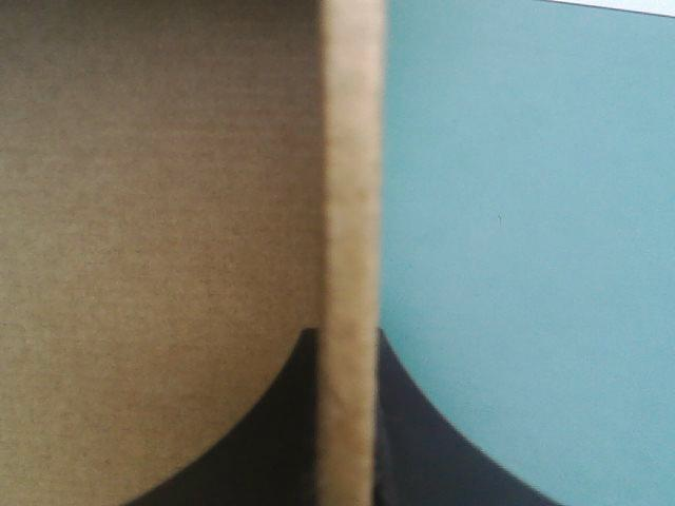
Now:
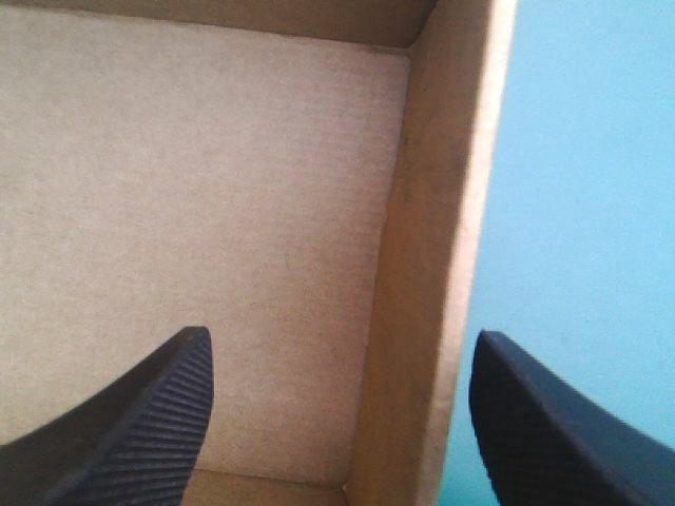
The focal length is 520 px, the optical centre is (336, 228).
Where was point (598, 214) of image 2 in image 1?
[430, 275]
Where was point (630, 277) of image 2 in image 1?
[448, 307]
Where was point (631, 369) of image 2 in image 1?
[452, 358]
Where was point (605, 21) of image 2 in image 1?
[428, 186]
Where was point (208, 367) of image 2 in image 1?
on the gripper
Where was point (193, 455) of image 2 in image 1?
on the gripper
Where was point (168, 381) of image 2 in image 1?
on the gripper
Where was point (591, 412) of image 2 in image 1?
on the gripper
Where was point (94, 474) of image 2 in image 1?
on the gripper
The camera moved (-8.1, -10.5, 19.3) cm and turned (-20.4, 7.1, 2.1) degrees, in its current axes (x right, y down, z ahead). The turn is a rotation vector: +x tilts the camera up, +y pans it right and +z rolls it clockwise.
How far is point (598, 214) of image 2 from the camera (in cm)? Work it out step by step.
In image 1: (430, 275)
Lens distortion: small
With the camera's turn undone = (430, 275) rotated by (20.4, -7.1, -2.1) degrees = (364, 84)
Disparity in x = 364 - 598 = -234 px
Pixels from centre = 364 - 336 = 28 px
Depth = (focal length * move right - pixels from centre * move ahead) / disparity = (520 * (-8.1) - 28 * 19.3) / (-234) = (-4212 - 540.4) / (-234) = -4752.4 / (-234) = 20.3 cm
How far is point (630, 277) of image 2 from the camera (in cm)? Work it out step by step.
In image 1: (448, 307)
Lens distortion: small
With the camera's turn undone = (448, 307) rotated by (20.4, -7.1, -2.1) degrees = (382, 117)
Disparity in x = 382 - 630 = -248 px
Pixels from centre = 382 - 336 = 46 px
Depth = (focal length * move right - pixels from centre * move ahead) / disparity = (520 * (-8.1) - 46 * 19.3) / (-248) = (-4212 - 887.8) / (-248) = -5099.8 / (-248) = 20.6 cm
